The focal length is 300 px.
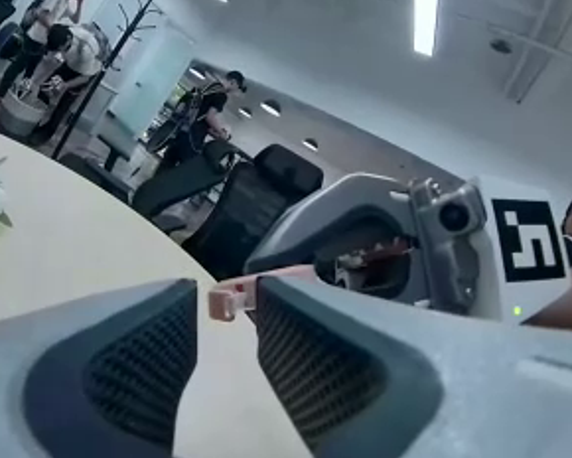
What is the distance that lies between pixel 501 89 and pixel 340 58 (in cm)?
234.7

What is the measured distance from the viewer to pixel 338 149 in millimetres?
4672

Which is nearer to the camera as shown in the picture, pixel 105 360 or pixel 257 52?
pixel 105 360

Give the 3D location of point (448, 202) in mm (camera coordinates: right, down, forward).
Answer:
(101, -12, 182)

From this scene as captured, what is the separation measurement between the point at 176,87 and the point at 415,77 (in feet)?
13.239

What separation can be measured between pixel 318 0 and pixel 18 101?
4367 mm

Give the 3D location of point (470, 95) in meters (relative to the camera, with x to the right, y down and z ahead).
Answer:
(2.523, -1.581, 3.493)

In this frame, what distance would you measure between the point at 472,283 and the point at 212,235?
1.320m

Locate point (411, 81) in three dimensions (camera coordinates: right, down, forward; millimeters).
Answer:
(1828, -1925, 3759)

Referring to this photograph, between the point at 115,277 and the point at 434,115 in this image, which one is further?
the point at 434,115

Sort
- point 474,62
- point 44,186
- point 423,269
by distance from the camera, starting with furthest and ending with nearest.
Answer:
point 474,62 → point 44,186 → point 423,269

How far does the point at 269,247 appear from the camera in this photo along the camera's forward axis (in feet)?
0.503

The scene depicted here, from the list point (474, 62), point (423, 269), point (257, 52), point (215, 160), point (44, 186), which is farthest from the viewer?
point (257, 52)

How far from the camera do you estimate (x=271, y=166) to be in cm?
139.5

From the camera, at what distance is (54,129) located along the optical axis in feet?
7.415

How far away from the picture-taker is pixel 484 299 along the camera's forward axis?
0.176m

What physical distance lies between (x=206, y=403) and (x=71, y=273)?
0.895ft

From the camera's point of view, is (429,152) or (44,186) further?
(429,152)

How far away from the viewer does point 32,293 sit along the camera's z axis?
12.40 inches

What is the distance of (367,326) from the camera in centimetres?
7.7

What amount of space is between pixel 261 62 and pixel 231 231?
413.6 centimetres

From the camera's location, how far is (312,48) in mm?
4217

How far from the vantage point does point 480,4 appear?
7.911ft
